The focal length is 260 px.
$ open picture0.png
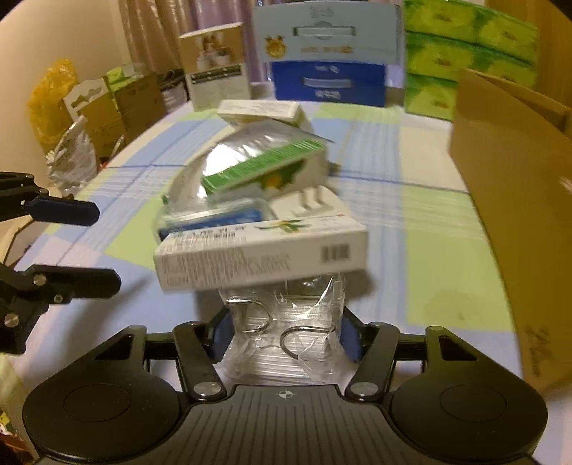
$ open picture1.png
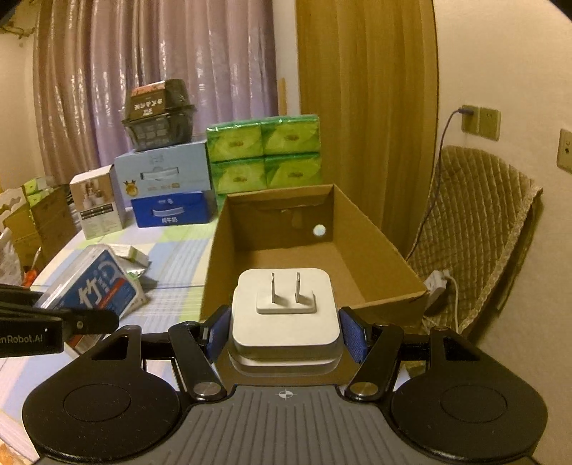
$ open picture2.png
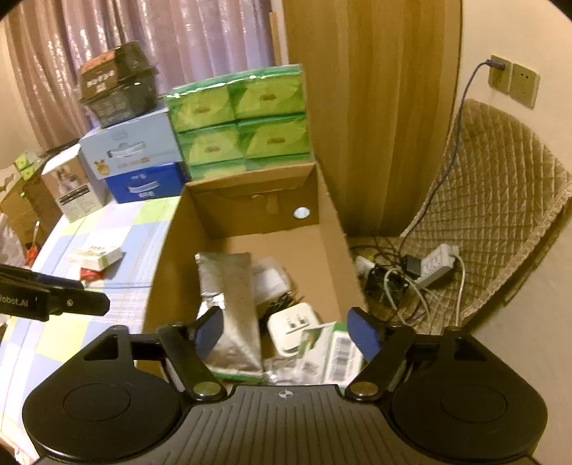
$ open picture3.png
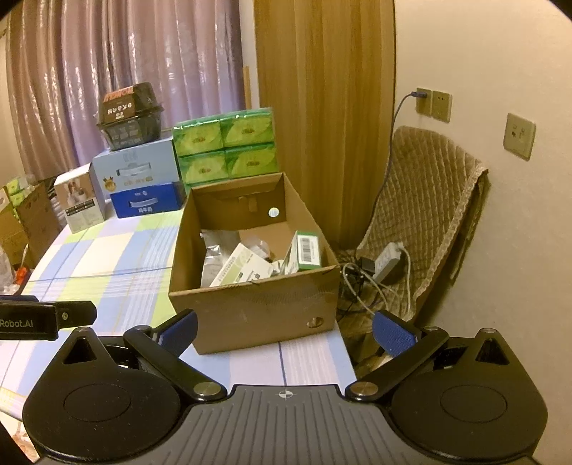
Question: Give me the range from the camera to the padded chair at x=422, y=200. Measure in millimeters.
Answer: 731

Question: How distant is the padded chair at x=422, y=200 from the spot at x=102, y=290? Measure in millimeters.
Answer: 888

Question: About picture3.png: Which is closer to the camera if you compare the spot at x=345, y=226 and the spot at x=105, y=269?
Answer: spot at x=105, y=269

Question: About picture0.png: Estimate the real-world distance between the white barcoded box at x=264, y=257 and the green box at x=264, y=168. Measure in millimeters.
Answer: 95

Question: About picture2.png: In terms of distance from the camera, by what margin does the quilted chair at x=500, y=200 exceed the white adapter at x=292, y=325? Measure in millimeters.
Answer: 128

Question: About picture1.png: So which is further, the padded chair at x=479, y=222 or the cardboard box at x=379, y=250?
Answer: padded chair

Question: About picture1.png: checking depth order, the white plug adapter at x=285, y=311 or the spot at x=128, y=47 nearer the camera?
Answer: white plug adapter at x=285, y=311

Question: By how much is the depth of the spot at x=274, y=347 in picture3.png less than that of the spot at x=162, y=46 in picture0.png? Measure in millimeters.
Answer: 857

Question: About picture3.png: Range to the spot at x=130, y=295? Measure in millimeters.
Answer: 478

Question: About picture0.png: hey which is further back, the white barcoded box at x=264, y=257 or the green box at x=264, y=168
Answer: green box

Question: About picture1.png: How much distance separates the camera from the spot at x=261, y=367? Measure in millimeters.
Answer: 113

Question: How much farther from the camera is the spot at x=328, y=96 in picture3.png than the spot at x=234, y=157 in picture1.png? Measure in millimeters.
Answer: 211

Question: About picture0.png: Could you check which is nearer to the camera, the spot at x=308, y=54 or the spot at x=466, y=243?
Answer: spot at x=466, y=243

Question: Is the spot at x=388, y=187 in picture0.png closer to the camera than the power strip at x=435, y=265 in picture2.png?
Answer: yes

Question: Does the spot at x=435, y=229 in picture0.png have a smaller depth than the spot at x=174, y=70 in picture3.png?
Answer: yes

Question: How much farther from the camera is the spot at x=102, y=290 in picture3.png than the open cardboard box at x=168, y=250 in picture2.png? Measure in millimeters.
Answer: 165

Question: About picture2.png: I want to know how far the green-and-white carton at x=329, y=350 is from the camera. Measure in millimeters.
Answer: 190

